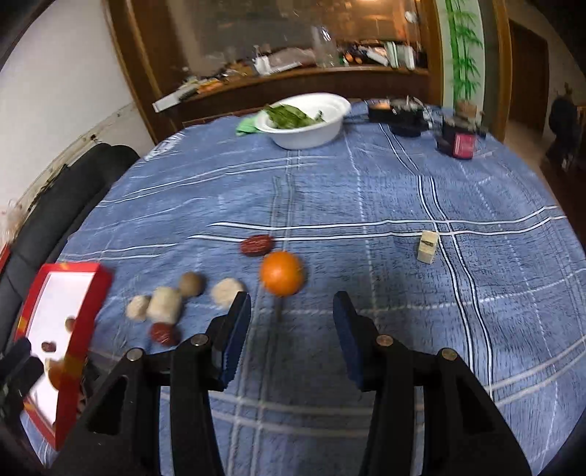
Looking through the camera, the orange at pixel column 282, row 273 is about 14 centimetres away.
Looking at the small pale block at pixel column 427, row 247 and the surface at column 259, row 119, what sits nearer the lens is the small pale block at pixel column 427, row 247.
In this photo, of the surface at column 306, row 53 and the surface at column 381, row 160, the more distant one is the surface at column 306, row 53.
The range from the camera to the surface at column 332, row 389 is 11 centimetres.
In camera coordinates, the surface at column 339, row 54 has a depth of 50 centimetres.
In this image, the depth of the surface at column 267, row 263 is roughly 15 centimetres.
